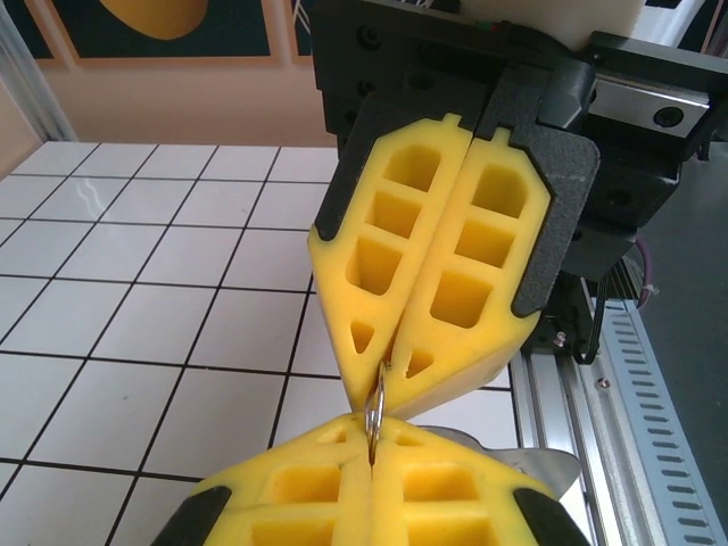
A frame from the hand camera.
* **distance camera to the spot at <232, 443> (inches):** 14.5
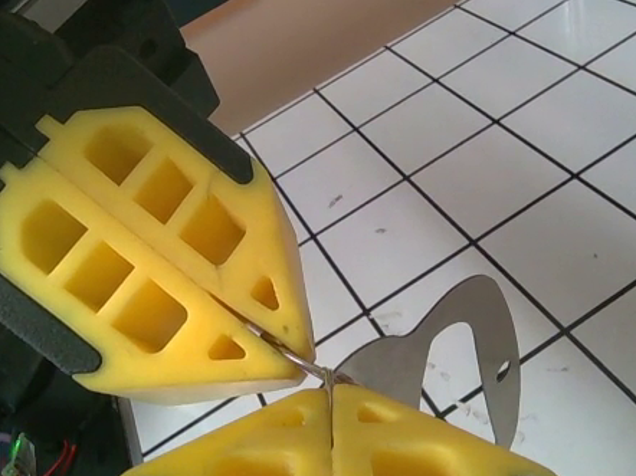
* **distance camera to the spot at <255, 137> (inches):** 25.2
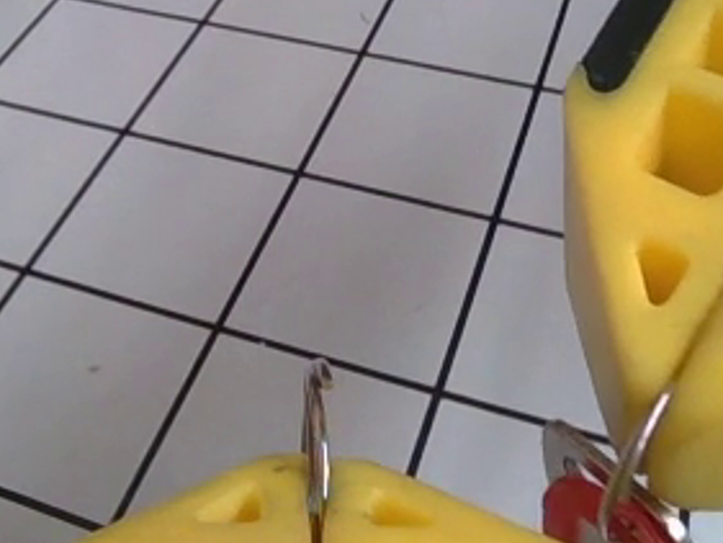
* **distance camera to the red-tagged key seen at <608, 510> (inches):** 4.1
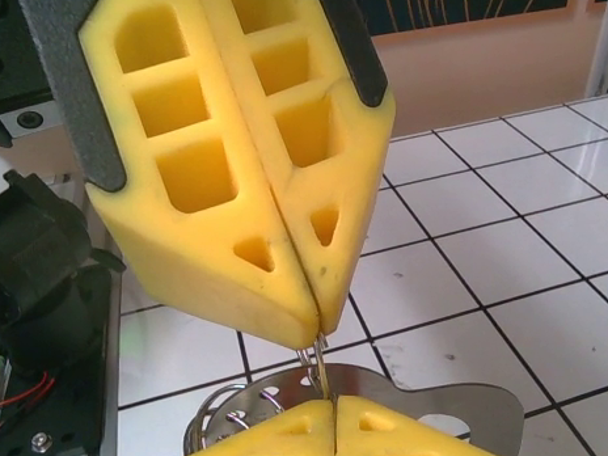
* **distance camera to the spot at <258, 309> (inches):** 3.2
